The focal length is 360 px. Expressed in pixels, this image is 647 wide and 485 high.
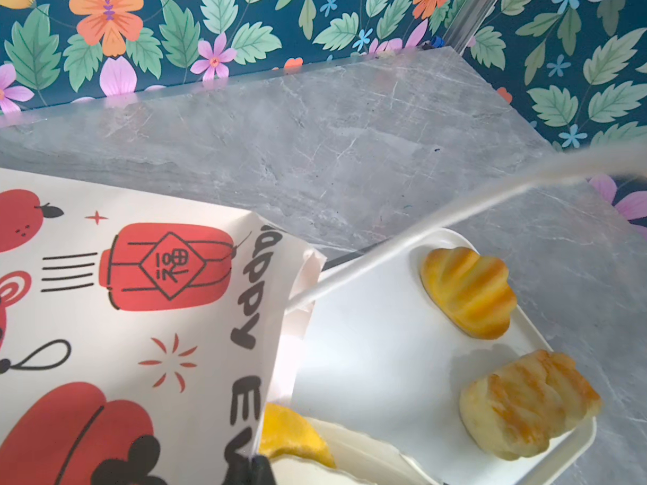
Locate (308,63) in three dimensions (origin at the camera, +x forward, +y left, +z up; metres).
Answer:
(0.556, 0.029, 0.246)

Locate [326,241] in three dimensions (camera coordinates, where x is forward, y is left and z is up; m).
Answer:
(0.373, 0.001, -0.001)

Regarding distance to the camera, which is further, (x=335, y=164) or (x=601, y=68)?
(x=601, y=68)

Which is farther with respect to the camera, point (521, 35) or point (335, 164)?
point (521, 35)

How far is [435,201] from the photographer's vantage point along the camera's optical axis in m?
0.466

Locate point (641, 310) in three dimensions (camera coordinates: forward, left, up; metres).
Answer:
(0.488, -0.357, -0.077)

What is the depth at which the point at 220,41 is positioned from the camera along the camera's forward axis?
439 mm

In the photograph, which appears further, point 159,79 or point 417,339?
point 159,79

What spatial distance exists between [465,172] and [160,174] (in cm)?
38.5

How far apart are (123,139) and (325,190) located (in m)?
0.222

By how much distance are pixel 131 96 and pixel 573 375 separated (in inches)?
19.73

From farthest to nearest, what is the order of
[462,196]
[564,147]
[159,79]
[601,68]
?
[564,147]
[601,68]
[462,196]
[159,79]

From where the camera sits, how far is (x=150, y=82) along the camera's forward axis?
16.33 inches

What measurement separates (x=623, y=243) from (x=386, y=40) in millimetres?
427

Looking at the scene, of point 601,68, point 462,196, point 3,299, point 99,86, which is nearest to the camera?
point 3,299

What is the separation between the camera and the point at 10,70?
1.018 feet

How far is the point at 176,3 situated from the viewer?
37.8 cm

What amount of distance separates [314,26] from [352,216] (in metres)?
0.278

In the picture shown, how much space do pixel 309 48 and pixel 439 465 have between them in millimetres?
507

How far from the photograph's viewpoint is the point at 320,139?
0.454 metres

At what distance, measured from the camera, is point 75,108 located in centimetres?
35.2

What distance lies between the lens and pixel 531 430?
28.8 centimetres

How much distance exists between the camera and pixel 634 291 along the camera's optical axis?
0.503 meters
